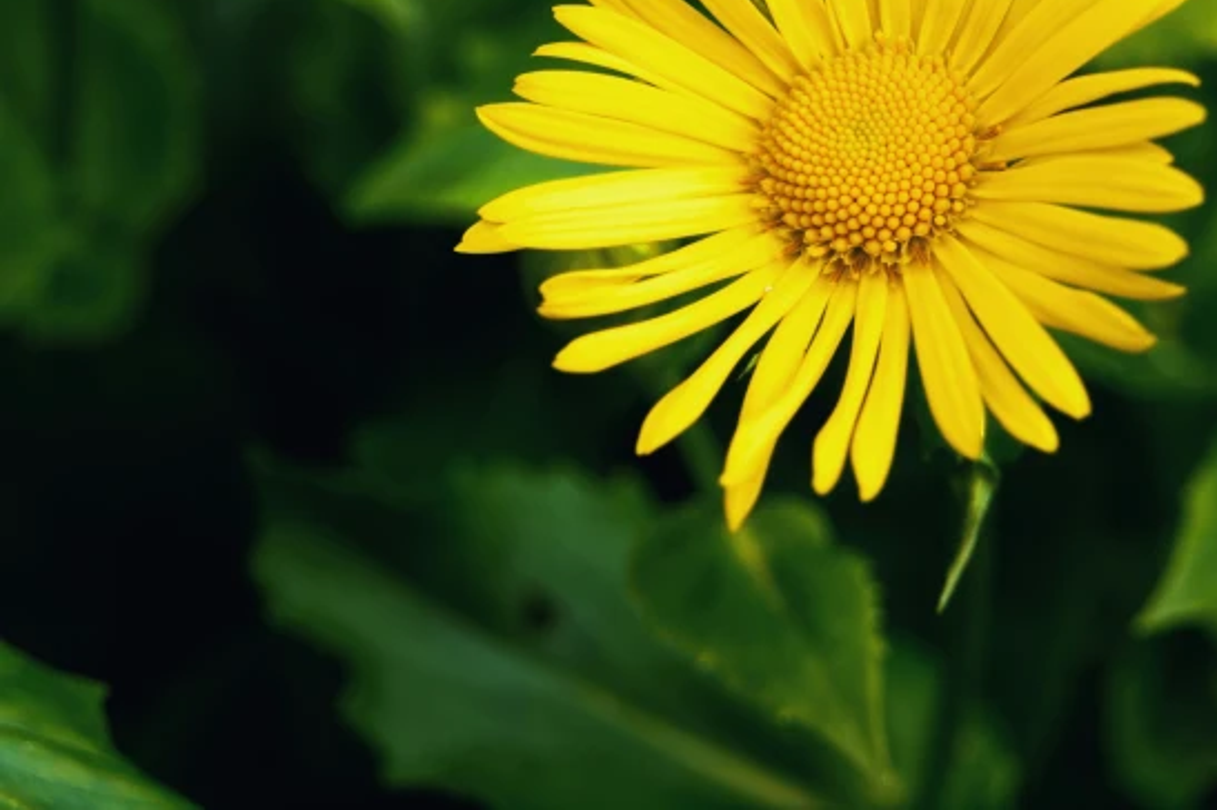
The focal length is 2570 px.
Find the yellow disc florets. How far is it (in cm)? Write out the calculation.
Location: (868, 156)
Opposite edges: (802, 248), (942, 56)
Size in the image = sqrt((942 - 802)^2 + (248 - 56)^2) = 238 px
Physical size ≈ 2.0 cm
Distance from the camera = focal length * physical size / size in the image = 2570 * 2.0 / 238 = 21.6 cm
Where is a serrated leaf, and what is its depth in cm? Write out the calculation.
Location: (775, 621)
Opposite edges: (668, 517), (895, 777)
Size in the image = sqrt((895 - 668)^2 + (777 - 517)^2) = 345 px
Physical size ≈ 3.2 cm
Distance from the camera = focal length * physical size / size in the image = 2570 * 3.2 / 345 = 23.8 cm
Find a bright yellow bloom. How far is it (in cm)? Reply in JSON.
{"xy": [862, 139], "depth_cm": 21.7}
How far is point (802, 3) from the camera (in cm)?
21.6
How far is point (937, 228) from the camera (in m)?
0.211
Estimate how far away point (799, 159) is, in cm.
21.6
